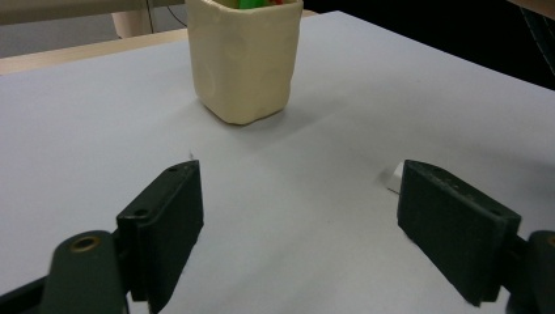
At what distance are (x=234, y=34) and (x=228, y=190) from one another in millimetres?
121

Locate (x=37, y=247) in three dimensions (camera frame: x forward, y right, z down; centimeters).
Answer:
(17.6, -15.0, 5.7)

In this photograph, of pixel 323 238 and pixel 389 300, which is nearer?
pixel 389 300

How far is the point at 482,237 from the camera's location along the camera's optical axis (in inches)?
2.69

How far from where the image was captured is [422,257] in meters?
0.200

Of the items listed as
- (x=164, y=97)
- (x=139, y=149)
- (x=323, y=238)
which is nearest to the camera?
(x=323, y=238)

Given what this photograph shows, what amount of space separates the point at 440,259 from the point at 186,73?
0.347 meters

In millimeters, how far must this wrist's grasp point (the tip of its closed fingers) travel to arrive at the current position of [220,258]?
103

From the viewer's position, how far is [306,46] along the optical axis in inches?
18.32

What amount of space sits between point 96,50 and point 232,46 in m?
0.320

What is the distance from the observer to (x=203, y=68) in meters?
0.263

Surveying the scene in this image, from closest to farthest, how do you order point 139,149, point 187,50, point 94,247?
point 94,247 < point 139,149 < point 187,50

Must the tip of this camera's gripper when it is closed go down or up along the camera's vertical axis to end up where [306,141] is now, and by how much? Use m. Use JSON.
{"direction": "up", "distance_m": 0.023}

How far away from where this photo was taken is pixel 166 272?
70mm

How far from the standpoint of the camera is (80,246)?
6.3 cm

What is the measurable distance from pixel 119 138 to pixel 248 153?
0.118m

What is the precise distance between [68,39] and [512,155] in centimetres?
239.5

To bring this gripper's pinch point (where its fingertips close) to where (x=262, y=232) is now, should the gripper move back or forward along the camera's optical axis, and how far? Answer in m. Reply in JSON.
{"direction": "forward", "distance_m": 0.088}

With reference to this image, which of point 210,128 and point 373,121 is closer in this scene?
point 210,128

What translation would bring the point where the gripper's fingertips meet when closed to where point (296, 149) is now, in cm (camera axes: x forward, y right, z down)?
(15.9, 0.9, -1.5)

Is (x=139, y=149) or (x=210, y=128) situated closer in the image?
(x=139, y=149)

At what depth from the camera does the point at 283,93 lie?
29.1cm

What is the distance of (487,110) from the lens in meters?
0.367

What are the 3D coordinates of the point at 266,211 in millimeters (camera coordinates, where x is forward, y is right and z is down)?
(215, -8, 41)

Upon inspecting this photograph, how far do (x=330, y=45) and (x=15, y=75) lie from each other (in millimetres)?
428

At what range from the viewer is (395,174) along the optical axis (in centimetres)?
23.7

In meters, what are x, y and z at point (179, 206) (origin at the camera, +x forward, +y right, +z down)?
(0.077, -0.026, 0.013)
